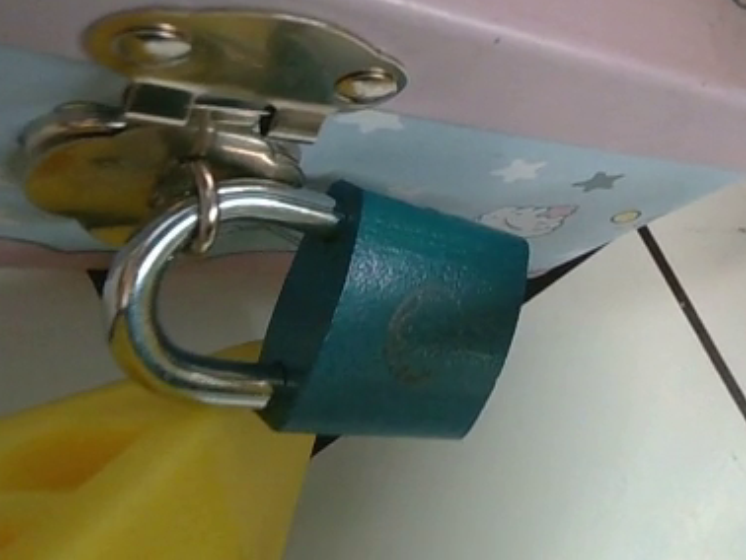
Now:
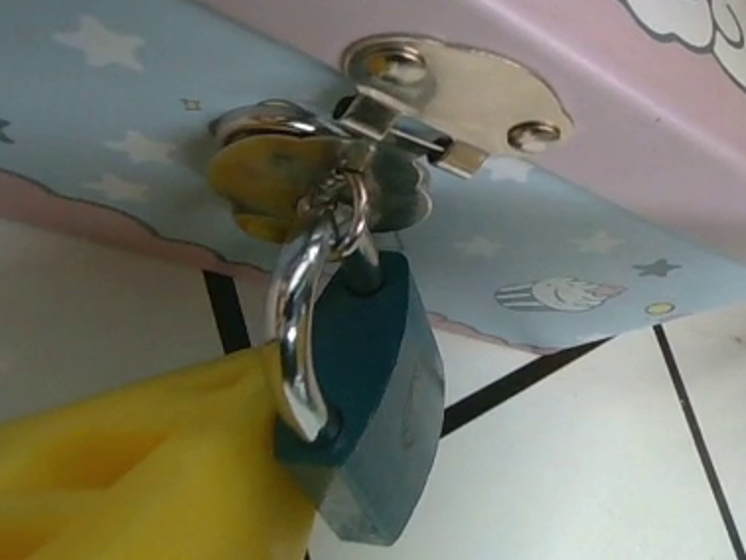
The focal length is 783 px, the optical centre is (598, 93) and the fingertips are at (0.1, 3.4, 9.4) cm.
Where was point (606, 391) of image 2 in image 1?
[591, 307]
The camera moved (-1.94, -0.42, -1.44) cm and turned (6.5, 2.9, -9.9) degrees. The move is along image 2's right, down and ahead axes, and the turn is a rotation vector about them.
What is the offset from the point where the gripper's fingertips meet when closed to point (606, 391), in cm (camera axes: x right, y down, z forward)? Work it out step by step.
Match in image 1: (591, 307)
Lens distortion: small
Without the rotation = (591, 307) rotated by (-6.5, -2.9, 9.9) degrees = (504, 398)
Shift in x = 504 - 606 = -102 px
Pixels from centre = 504 - 598 = -94 px
Depth = (focal length * move right - pixels from centre * move ahead) / shift = (783 * (-1.94) - (-94) * (-1.44)) / (-102) = (-1519.02 - 135.36) / (-102) = -1654.38 / (-102) = 16.2 cm
Right of the camera = (x - centre x) * depth / focal length = (606 - 598) * 16.2 / 783 = 0.2 cm
Down from the camera = (y - centre y) * depth / focal length = (391 - 93) * 16.2 / 783 = 6.2 cm
From the fingertips = (right, down, depth) - fingertips = (0.2, 6.2, 16.2) - (0.1, 3.4, 9.4) = (0.1, 2.8, 6.8) cm
Between the fingers? no
